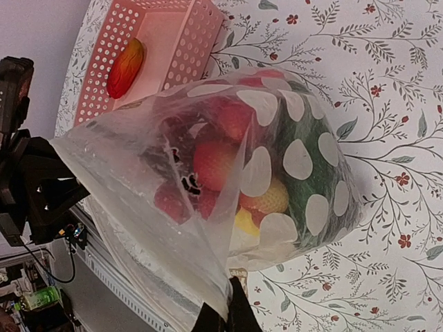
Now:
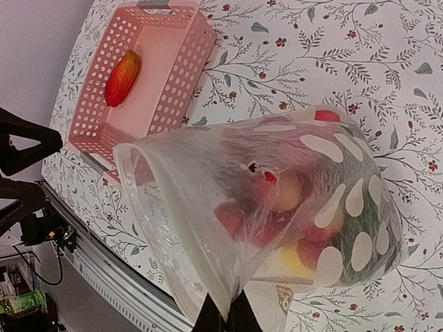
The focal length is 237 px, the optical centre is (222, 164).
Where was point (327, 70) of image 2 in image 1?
[345, 49]
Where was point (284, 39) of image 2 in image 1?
[295, 16]
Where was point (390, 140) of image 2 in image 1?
[418, 126]
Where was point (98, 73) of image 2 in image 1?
[100, 65]
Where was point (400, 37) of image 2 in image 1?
[423, 11]
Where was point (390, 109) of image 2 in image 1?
[416, 91]
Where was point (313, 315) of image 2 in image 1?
[332, 318]
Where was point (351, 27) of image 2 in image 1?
[369, 0]
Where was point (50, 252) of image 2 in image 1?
[63, 250]
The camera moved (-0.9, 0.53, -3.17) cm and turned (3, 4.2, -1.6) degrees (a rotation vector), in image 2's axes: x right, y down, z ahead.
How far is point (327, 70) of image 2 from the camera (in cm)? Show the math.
Same point in image 1: (345, 49)
Lens distortion: too large to triangulate
Depth ≈ 28.5 cm
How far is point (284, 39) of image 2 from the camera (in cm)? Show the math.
Same point in image 1: (295, 16)
Lens distortion: too large to triangulate
Depth ≈ 30.9 cm
